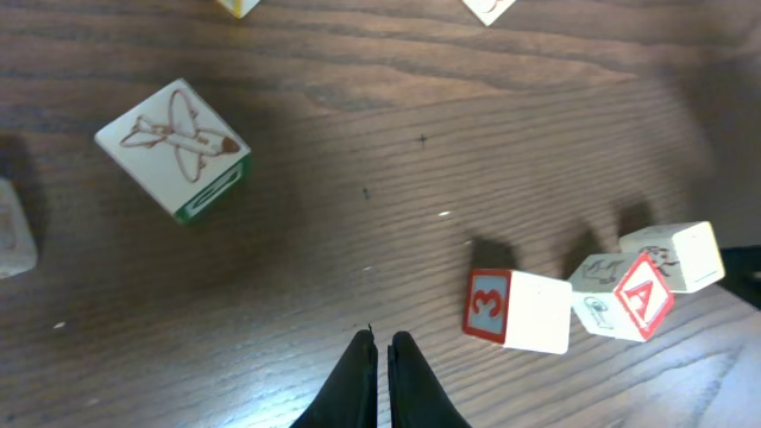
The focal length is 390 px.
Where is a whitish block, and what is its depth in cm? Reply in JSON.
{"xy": [519, 301], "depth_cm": 15.1}
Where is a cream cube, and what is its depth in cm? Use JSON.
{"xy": [17, 241], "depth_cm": 11.7}
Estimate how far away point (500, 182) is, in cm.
19.2
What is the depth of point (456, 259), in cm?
17.7
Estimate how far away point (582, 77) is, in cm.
22.4
